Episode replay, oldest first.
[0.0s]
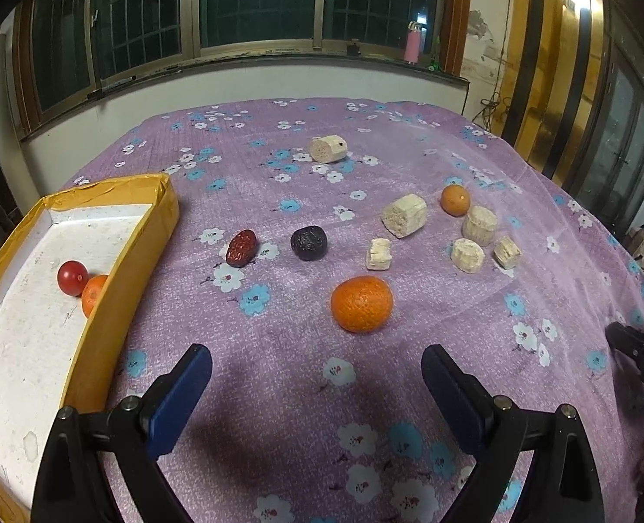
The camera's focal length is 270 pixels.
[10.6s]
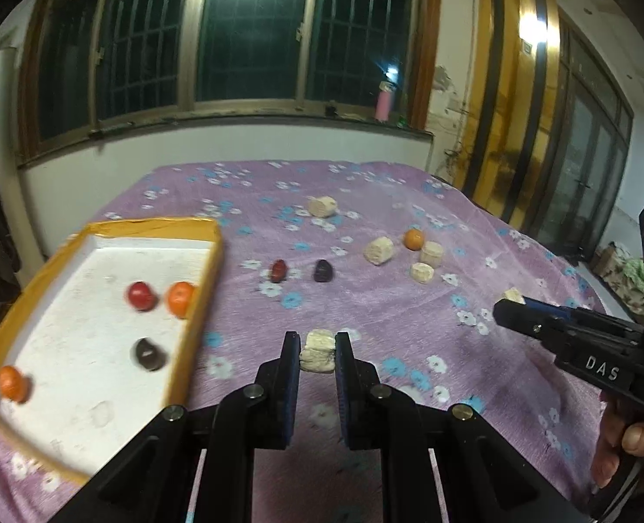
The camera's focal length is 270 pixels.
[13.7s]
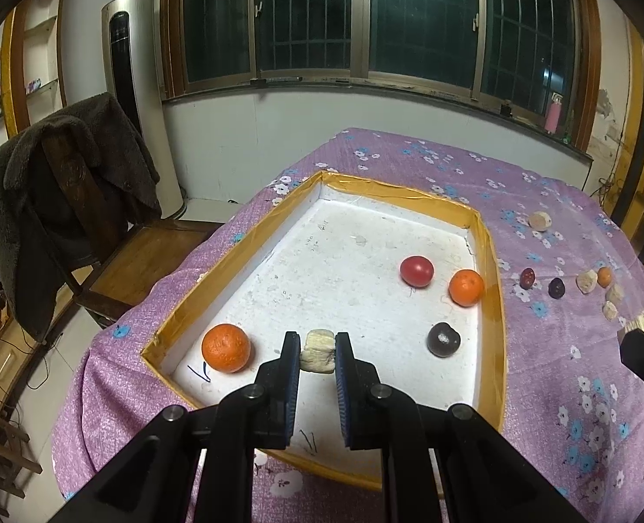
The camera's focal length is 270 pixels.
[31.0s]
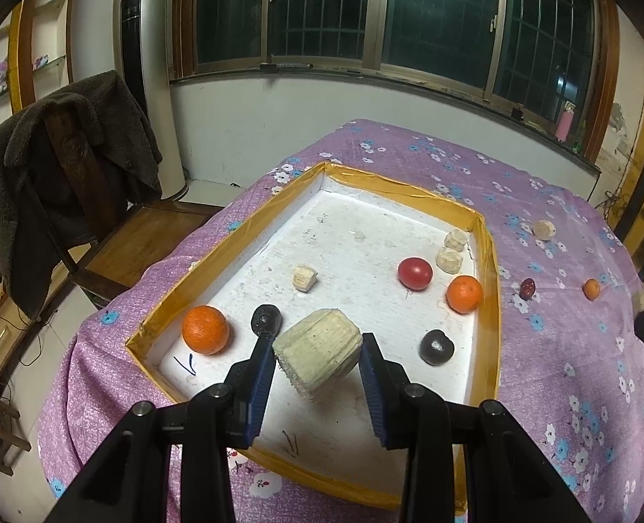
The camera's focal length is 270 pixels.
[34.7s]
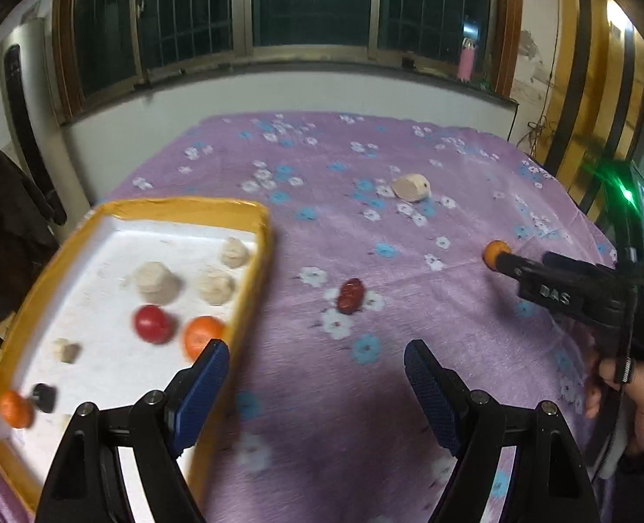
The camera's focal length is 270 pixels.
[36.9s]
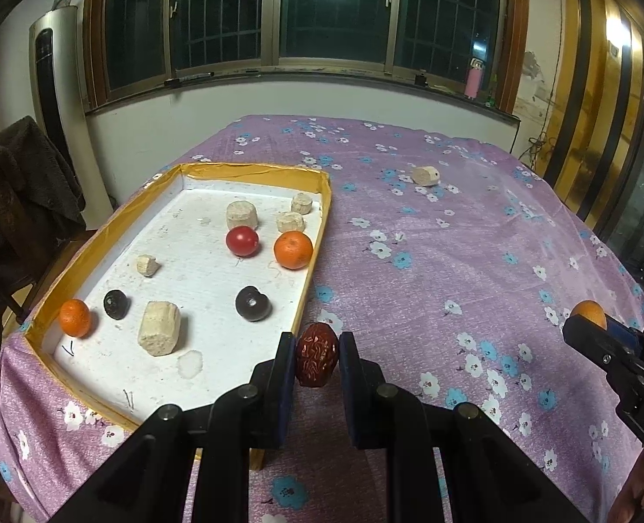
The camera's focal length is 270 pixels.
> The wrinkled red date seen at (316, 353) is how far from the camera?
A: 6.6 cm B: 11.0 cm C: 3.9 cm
B
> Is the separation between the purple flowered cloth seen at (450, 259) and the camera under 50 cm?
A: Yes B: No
A
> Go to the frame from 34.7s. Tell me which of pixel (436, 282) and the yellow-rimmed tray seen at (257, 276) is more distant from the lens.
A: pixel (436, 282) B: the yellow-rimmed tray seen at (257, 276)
A
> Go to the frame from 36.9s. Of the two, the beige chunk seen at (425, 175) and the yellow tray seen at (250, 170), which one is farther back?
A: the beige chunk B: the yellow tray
A
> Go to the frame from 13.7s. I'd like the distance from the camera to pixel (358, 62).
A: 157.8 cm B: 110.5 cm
B
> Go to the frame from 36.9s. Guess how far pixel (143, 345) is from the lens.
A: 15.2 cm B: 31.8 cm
A
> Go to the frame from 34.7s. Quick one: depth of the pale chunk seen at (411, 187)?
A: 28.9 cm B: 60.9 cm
A
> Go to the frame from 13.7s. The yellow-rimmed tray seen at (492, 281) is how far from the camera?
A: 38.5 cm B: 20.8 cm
B
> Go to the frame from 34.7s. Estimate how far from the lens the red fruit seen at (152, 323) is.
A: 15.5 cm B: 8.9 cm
A
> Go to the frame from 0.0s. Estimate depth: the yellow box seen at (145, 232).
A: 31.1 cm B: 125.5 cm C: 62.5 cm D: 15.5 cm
D
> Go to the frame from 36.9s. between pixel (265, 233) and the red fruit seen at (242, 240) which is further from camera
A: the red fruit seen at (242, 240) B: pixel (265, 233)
B
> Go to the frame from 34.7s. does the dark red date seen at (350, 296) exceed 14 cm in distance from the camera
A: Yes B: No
A
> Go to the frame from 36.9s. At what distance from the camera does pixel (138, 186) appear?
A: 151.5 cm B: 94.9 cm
A
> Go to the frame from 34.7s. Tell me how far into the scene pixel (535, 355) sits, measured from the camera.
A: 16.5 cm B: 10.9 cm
A
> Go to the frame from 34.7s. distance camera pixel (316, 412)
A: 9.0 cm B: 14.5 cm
B
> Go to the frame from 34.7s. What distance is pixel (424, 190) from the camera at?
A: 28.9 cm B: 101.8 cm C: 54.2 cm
A
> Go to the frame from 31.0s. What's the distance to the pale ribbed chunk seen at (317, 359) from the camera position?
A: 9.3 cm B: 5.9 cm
A
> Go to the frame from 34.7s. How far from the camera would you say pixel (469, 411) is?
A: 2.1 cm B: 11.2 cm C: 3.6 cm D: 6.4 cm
D
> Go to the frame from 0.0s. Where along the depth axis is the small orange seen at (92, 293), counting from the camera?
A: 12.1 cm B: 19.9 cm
A
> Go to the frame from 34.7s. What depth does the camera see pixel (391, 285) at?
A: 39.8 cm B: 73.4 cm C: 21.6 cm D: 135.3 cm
C
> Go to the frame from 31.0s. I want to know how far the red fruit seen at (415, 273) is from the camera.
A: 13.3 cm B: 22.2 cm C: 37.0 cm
B
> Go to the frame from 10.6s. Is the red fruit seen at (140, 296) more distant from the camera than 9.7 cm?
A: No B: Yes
B
